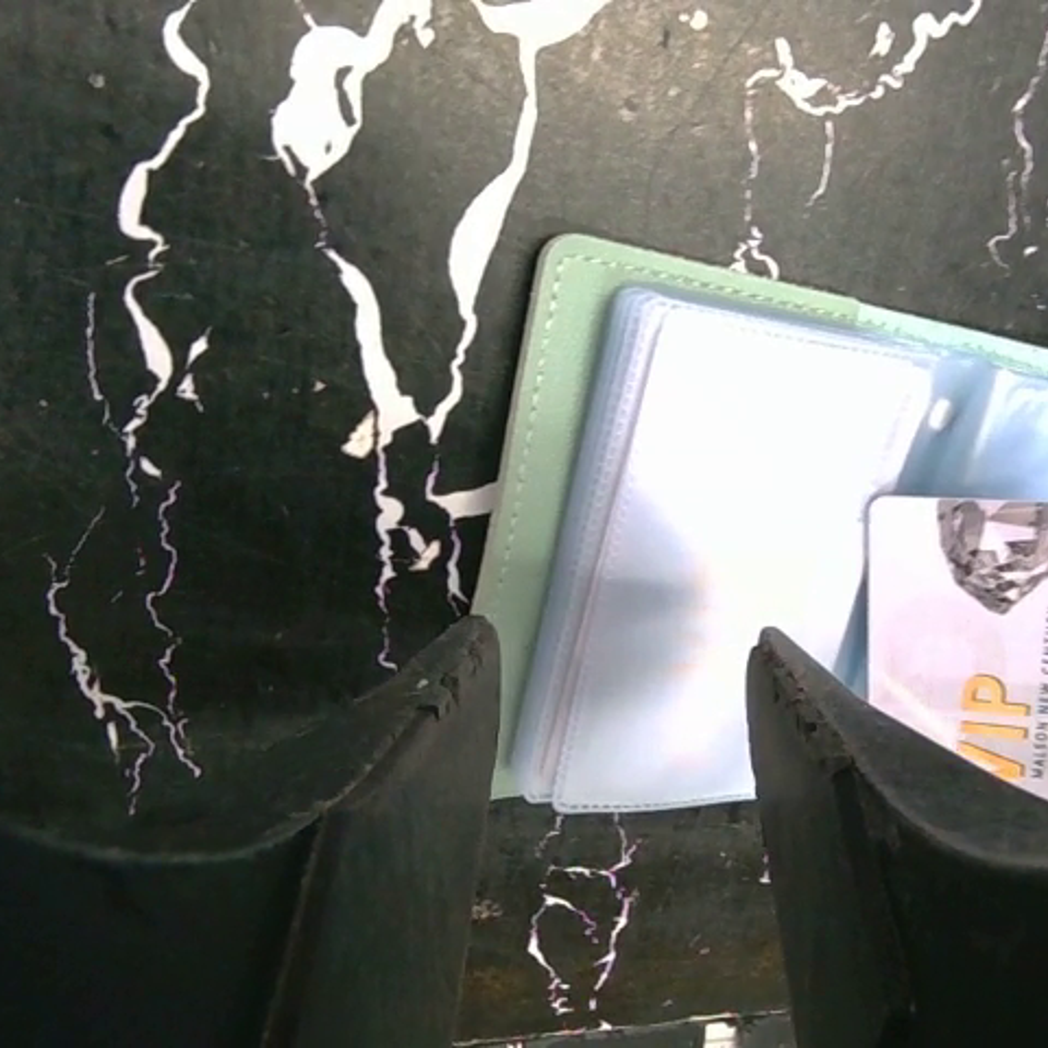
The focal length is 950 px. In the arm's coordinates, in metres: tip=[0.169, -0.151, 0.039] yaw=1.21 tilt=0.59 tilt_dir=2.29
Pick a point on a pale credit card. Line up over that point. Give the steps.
Pale credit card: at (1027, 590)
Going straight down, the gripper lands at: (596, 609)
Offset right in the picture ≈ 0.073 m
Offset up in the picture ≈ 0.002 m
Picture right, in the arm's axes = (cos(yaw), sin(yaw)) = (cos(1.21), sin(1.21)) = (0.353, 0.936)
Picture up, in the arm's axes = (-sin(yaw), cos(yaw)) = (-0.936, 0.353)
Move = offset right * picture right + offset up * picture up = 0.073 * (0.353, 0.936) + 0.002 * (-0.936, 0.353) = (0.024, 0.069) m
Target = tip + move = (0.169, -0.151) + (0.024, 0.069) = (0.193, -0.082) m
Distance to move = sqrt(0.024^2 + 0.069^2) = 0.073 m
Lined up to begin with (within 0.02 m)? 0.073 >= 0.02, so no
